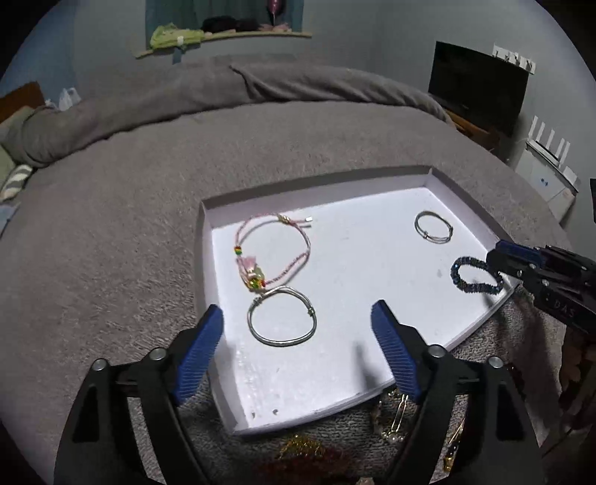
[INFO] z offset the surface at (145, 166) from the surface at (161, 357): 25.9 cm.
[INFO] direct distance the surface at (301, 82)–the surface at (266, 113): 20.0 cm.
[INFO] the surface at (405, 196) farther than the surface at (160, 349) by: 18.9 cm.
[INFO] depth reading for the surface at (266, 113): 48.3 cm.
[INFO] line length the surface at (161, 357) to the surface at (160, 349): 0.5 cm.
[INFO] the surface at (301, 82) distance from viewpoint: 55.5 cm.
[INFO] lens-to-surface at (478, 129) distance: 83.9 cm.
